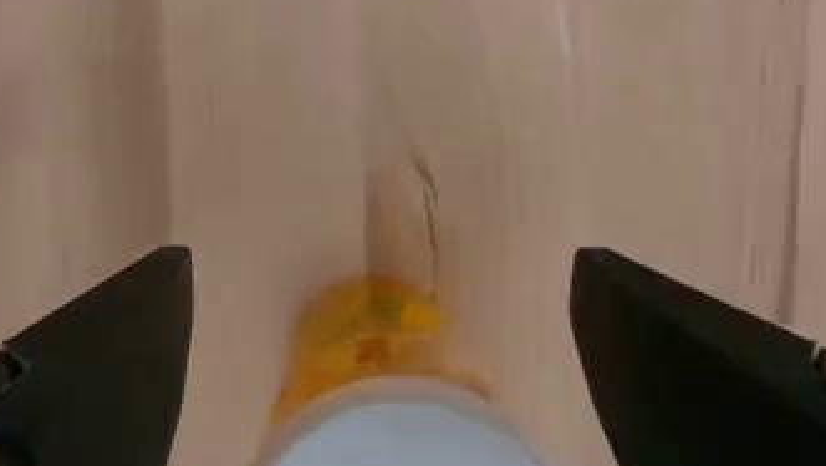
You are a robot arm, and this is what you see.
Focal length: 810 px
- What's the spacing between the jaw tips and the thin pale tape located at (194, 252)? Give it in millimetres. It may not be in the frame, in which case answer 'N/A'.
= N/A
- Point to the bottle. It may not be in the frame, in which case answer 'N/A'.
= (394, 432)
